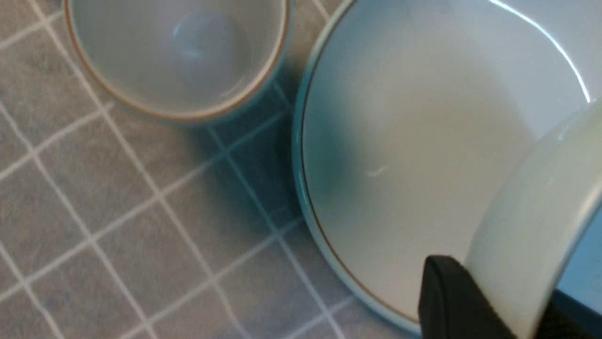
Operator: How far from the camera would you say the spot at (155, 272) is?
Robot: around 21 centimeters
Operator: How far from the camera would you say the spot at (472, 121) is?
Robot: around 21 centimeters
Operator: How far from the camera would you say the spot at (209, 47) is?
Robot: around 21 centimeters
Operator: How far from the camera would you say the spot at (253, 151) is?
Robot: around 21 centimeters
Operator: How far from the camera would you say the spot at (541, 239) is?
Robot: around 9 centimeters
